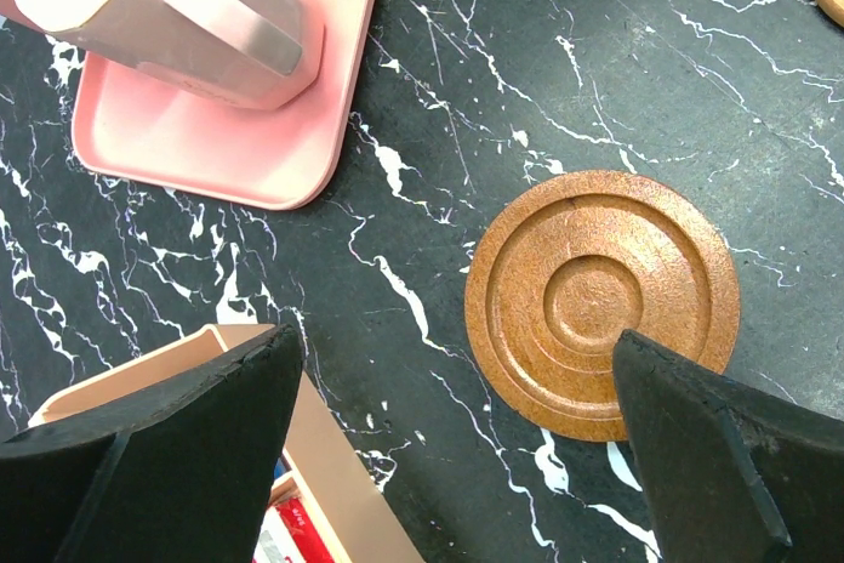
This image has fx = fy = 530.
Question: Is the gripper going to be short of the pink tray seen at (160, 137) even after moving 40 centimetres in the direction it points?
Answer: no

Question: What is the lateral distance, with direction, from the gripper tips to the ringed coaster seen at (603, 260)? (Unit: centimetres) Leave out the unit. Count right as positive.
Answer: 6.0

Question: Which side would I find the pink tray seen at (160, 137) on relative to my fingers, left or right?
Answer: left

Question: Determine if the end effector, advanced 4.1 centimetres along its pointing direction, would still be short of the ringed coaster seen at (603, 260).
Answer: yes

